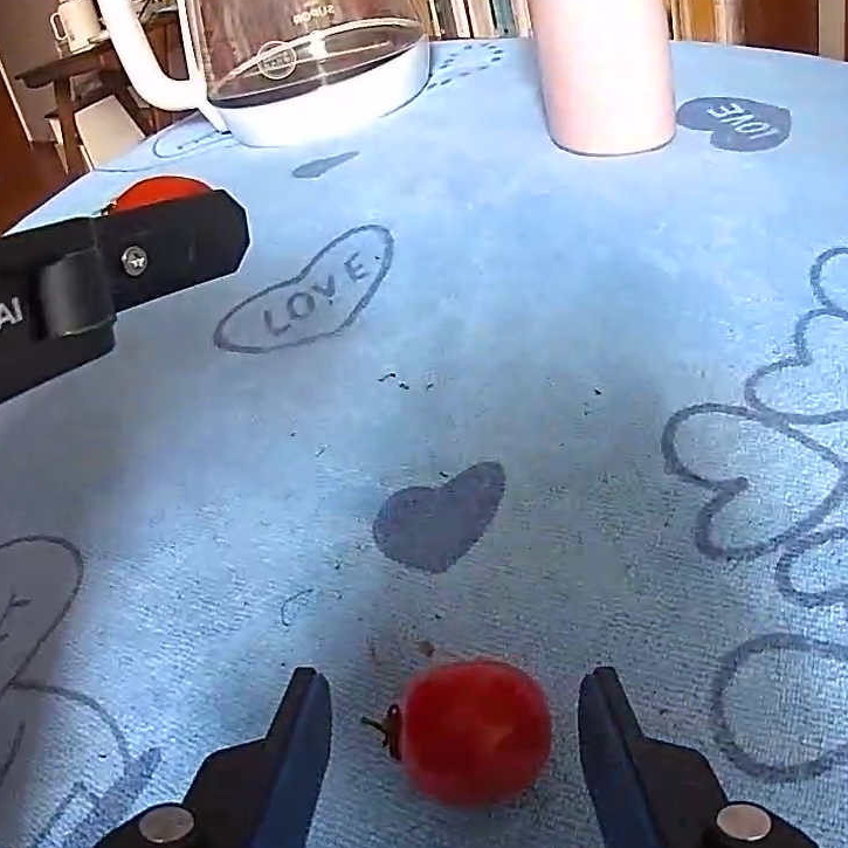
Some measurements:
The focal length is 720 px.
object width the tomato at (471,731)	3.0 cm.
sensor-to-tomato at (471,731) distance	12.3 cm.
